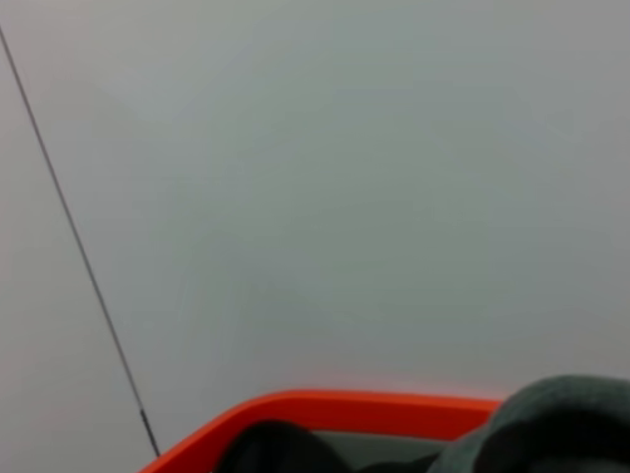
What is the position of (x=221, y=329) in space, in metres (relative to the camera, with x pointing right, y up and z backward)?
(-0.060, -0.059, -0.486)

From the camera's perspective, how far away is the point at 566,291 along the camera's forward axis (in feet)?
1.152

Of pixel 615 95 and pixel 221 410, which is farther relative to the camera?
pixel 221 410

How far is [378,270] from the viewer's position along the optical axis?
40.4cm

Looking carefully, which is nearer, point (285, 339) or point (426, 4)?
point (426, 4)

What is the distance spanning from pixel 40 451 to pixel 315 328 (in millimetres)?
353

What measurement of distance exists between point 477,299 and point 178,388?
0.807ft

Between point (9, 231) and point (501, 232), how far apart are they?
378 millimetres

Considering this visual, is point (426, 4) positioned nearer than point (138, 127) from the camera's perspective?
Yes

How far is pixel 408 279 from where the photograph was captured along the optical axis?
0.396 metres

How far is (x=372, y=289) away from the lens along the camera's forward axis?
41.1 centimetres

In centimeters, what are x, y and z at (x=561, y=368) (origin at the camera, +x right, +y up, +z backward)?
(12.0, -6.4, -36.7)

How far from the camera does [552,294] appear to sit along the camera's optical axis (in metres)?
0.356

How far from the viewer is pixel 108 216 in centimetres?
50.5

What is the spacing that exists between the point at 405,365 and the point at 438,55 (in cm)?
17.1

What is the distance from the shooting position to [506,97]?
1.096 ft

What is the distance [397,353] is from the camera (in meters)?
0.419

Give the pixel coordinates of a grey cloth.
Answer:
(585, 449)
